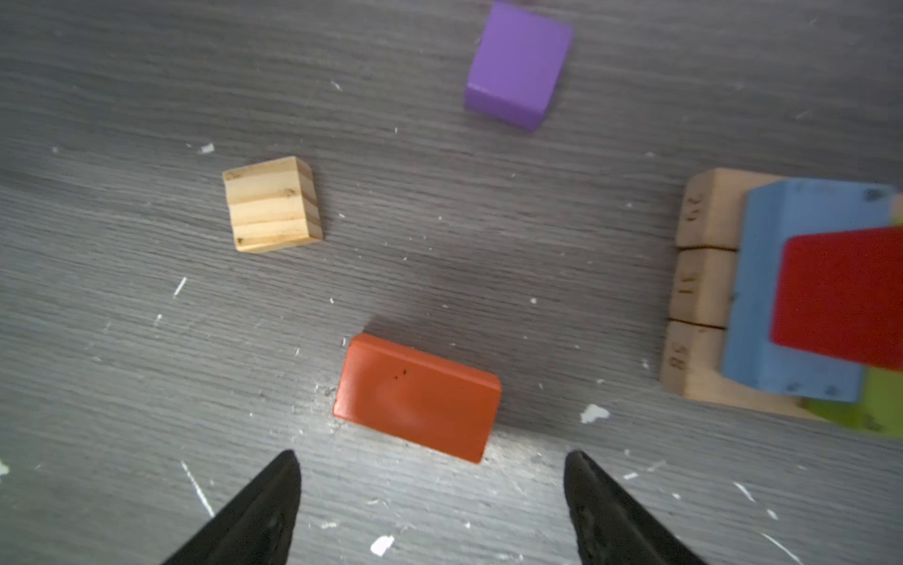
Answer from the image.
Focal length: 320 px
- Compute the distance from the fingertips to the purple cube at pixel x=518, y=67.
- 12.6 cm
- Determine if the end effector, advanced 9 cm along its pointing direction, would still be short of the tan cube at pixel x=273, y=203. Write 1 for yes and 0 for no.
- 0
- Relative to the hand, does the tan cube at pixel x=273, y=203 fall on the left or right?
- Left
- Distance of the orange block at pixel x=417, y=396 from the lens?
- 11.9 cm
- Estimate the straight-line distance from the gripper tips to the tower at pixel x=758, y=318.
- 10.9 cm
- What lateral offset do the fingertips have to make up to be aligned with the orange block at pixel x=417, y=396?
- Left: 0.5 cm
- What vertical correction in the tool frame aligns the tool tip with the tan cube at pixel x=273, y=203?
- Up: 5.9 cm
